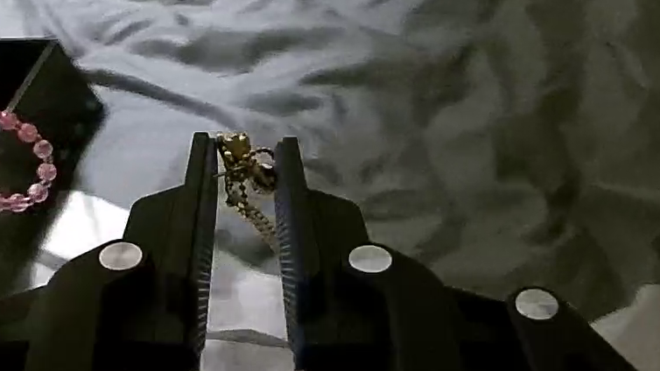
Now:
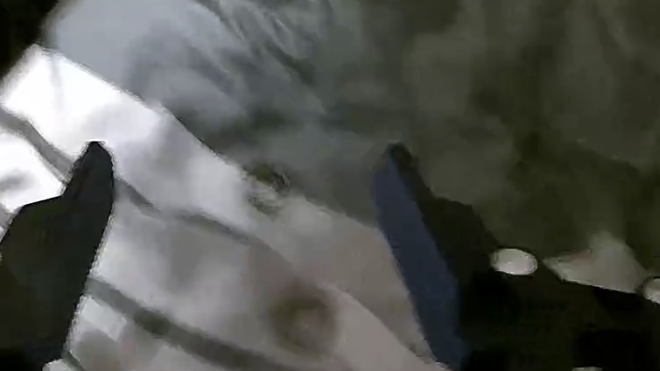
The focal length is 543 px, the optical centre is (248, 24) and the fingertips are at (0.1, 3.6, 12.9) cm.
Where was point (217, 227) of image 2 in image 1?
[267, 340]
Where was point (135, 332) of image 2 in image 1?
out of view
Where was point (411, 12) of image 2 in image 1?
[425, 88]
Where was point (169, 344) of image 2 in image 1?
out of view
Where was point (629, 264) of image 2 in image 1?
out of view
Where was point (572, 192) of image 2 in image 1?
[609, 241]
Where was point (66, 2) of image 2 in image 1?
[91, 139]
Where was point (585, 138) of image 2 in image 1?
[610, 180]
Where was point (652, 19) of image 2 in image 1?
out of view
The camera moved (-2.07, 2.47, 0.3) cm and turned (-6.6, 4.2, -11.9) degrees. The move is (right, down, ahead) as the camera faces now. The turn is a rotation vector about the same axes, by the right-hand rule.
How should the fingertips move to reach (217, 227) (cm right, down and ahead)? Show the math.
In image 1: (267, 340)
Lens distortion: too large to triangulate
Estimated depth ≈ 22.1 cm
Right of the camera ≈ -1.3 cm
Down from the camera ≈ 8.8 cm
From the fingertips = (right, down, depth) - fingertips = (-1.3, 8.8, 22.1) - (0.1, 3.6, 12.9) = (-1.4, 5.2, 9.2) cm
Between the fingers? no
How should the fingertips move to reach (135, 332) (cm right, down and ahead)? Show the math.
In image 1: out of view, so can't triangulate
Estimated depth ≈ 18.8 cm
Right of the camera ≈ -4.5 cm
Down from the camera ≈ 12.4 cm
From the fingertips = (right, down, depth) - fingertips = (-4.5, 12.4, 18.8) - (0.1, 3.6, 12.9) = (-4.6, 8.8, 5.9) cm
Between the fingers? no
